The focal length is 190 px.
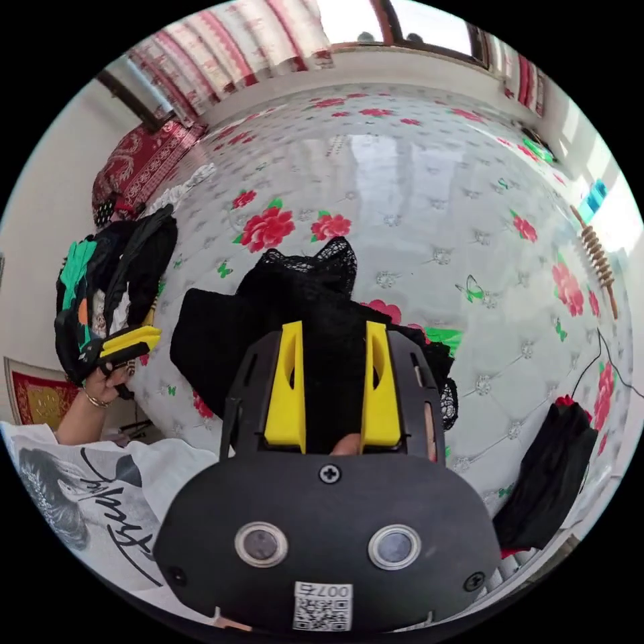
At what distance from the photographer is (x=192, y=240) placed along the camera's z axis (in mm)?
516

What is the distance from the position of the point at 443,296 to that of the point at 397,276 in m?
0.092

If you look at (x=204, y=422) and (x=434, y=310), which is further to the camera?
(x=204, y=422)

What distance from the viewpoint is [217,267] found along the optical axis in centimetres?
44.5

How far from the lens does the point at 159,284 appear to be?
0.516 m

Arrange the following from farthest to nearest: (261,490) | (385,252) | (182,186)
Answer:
(182,186) > (385,252) > (261,490)

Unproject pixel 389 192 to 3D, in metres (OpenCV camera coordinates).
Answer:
(0.160, -0.339, 0.373)

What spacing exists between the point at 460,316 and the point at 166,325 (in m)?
0.747

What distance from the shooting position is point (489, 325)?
0.871ft

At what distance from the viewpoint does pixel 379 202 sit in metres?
0.372

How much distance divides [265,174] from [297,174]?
0.462 ft

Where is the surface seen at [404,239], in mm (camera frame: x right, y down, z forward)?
(163, -185, 339)

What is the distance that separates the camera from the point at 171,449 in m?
0.359

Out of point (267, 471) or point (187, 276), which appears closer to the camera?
point (267, 471)

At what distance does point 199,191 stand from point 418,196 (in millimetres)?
902

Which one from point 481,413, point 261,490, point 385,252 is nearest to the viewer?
point 261,490

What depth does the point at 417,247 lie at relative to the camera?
1.080ft

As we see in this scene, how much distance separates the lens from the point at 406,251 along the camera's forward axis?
0.333 meters

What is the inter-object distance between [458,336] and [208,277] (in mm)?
591

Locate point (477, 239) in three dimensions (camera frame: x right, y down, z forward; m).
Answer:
(0.333, -0.197, 0.300)

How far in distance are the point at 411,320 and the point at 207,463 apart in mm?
549

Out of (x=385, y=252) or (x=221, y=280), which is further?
(x=221, y=280)

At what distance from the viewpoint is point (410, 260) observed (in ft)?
1.074
